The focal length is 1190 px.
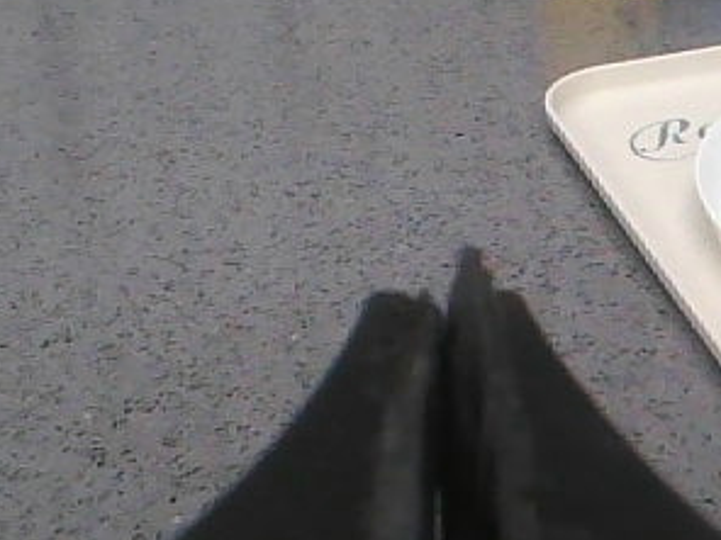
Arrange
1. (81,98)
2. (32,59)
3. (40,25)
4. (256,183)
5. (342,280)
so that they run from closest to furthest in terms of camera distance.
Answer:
(342,280), (256,183), (81,98), (32,59), (40,25)

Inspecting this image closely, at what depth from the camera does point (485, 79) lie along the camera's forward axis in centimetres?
56.0

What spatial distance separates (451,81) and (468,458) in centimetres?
47.6

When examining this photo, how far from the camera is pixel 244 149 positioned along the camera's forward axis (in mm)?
520

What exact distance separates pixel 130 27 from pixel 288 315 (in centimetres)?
30.2

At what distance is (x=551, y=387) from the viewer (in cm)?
9.7

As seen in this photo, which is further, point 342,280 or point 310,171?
point 310,171

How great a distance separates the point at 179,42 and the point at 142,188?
0.160 meters

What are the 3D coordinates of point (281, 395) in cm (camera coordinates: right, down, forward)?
(-2.4, 3.8, 37.9)

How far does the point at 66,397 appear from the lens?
391 mm

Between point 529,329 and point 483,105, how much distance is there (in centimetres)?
43.6

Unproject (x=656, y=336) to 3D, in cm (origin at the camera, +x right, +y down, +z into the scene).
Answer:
(9.5, 2.2, 38.4)

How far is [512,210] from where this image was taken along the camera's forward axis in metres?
0.456

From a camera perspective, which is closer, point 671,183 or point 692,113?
point 671,183

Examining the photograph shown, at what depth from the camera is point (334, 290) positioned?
1.389ft

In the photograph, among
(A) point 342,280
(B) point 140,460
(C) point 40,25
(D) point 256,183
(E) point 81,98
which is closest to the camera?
(B) point 140,460

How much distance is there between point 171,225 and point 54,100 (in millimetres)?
148

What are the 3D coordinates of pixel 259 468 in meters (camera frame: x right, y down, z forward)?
(-0.007, 0.013, 0.086)

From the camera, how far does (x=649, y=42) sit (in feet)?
1.898

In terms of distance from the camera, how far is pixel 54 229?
47.8 centimetres

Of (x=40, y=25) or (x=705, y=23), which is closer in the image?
(x=705, y=23)

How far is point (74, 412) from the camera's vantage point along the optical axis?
1.257 ft

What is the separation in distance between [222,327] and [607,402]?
132 millimetres
